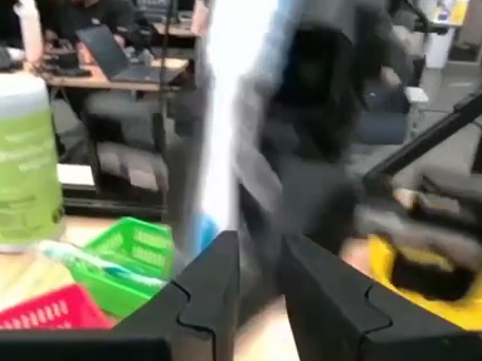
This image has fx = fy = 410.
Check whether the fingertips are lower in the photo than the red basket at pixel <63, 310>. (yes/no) no
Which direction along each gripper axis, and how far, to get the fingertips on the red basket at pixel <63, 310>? left 0.167 meters, down 0.195 meters, forward 0.230 meters
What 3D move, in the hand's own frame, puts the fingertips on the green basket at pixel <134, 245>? left 0.127 meters, down 0.197 meters, forward 0.363 meters
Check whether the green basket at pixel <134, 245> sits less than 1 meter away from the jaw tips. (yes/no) yes
